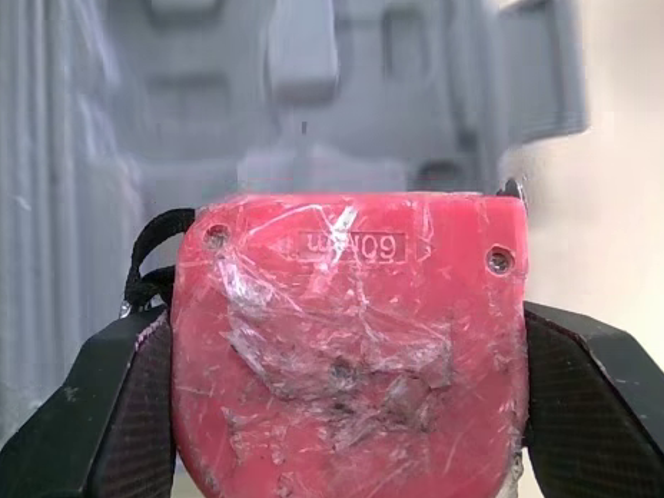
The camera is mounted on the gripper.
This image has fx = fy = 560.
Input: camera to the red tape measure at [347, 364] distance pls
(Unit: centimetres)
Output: 8.5
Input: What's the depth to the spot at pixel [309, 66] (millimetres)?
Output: 165
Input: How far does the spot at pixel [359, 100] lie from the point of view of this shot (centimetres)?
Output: 16.7
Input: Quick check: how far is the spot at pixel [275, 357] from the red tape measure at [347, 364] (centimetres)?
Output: 1.1
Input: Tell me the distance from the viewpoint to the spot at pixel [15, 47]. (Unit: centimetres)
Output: 14.9
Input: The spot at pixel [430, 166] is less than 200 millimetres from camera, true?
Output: yes
